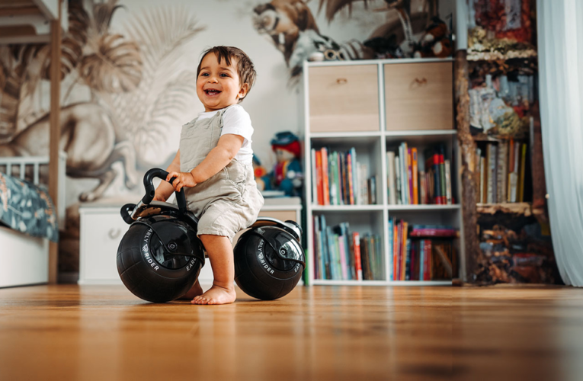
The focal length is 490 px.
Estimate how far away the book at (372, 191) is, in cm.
260.4
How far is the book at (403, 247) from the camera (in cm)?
248.7
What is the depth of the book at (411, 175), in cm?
252.7
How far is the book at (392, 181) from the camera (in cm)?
253.5
